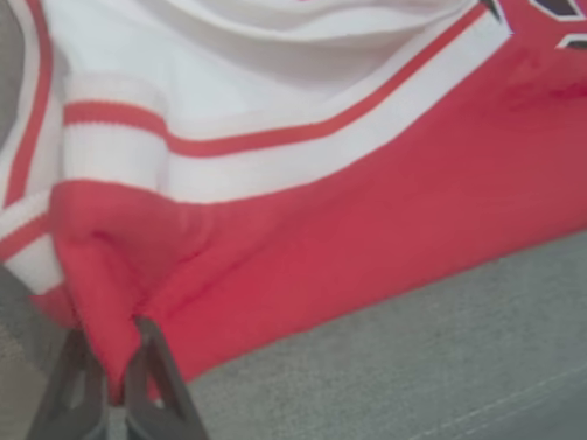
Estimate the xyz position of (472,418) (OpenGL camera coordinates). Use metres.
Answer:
(0.053, -0.060, -0.186)

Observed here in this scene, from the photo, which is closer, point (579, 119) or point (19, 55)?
point (19, 55)

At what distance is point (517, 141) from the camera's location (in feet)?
0.73

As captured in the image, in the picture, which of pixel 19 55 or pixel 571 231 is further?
pixel 571 231

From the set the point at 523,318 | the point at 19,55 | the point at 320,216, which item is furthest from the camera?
the point at 523,318

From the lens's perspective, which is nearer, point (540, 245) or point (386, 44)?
point (386, 44)

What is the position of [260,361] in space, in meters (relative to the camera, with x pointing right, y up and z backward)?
(-0.008, -0.038, -0.155)

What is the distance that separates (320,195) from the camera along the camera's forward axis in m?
0.16

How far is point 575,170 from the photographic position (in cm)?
23.0

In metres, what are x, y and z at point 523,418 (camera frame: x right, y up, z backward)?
(0.071, -0.064, -0.200)

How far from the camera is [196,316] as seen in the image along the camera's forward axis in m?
0.14

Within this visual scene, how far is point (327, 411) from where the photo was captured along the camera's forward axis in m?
0.16

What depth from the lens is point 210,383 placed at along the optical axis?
0.14 m

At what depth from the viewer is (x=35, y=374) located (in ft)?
0.39

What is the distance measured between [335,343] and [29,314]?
0.286ft

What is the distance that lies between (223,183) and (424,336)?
8.5 cm

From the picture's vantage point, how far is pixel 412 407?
17.6 cm

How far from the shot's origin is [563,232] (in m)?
0.22

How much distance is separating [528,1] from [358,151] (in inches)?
4.47

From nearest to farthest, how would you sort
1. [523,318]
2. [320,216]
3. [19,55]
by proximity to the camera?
1. [19,55]
2. [320,216]
3. [523,318]

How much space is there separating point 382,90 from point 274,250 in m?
0.06

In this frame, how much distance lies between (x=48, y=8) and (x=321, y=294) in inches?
3.95

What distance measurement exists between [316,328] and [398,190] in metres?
0.05
